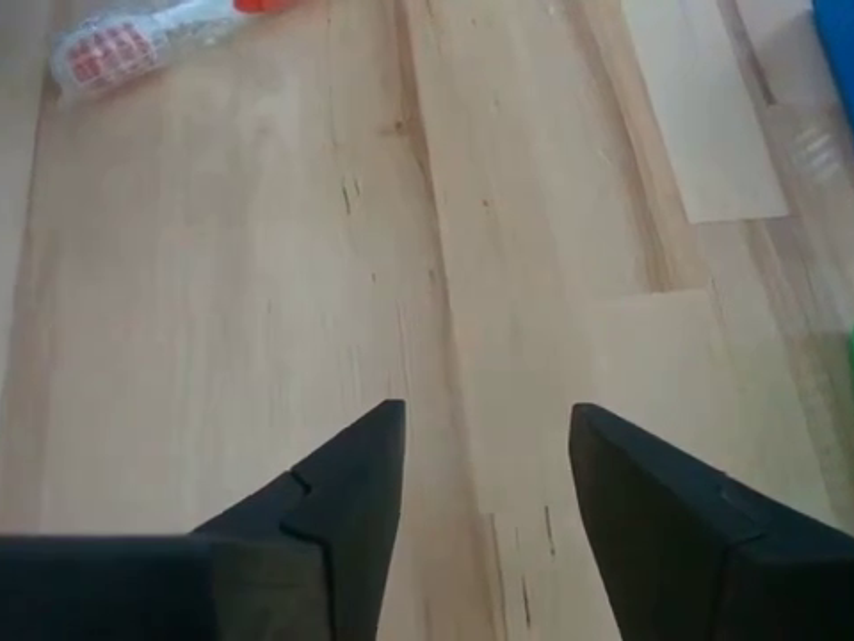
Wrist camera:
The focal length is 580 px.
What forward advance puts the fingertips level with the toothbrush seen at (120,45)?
The toothbrush seen at (120,45) is 13.2 cm ahead.
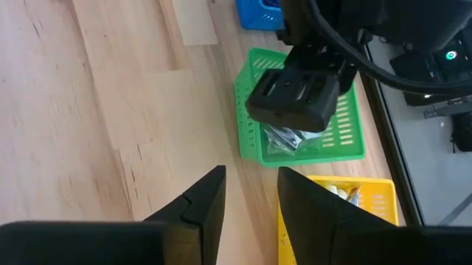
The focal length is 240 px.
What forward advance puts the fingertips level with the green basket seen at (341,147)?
The green basket seen at (341,147) is 17.6 cm ahead.
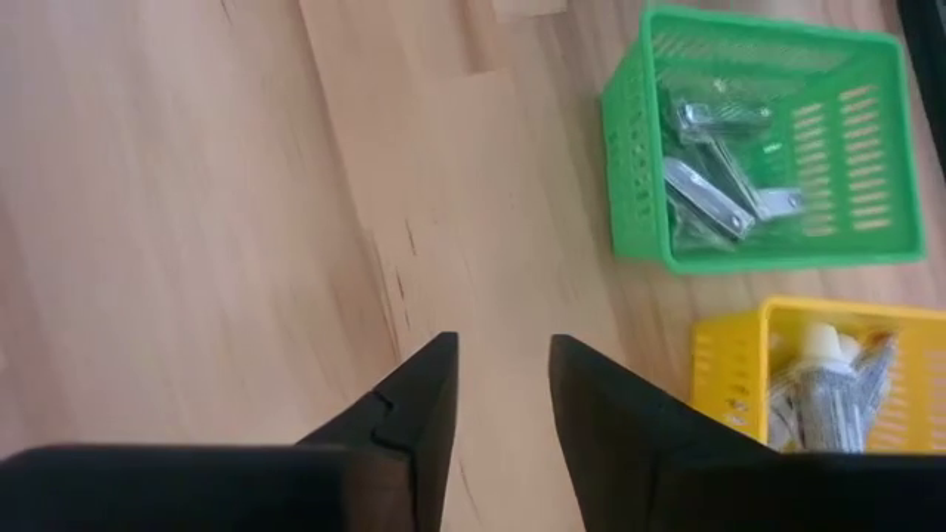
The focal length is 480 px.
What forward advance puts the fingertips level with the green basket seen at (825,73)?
The green basket seen at (825,73) is 18.1 cm ahead.
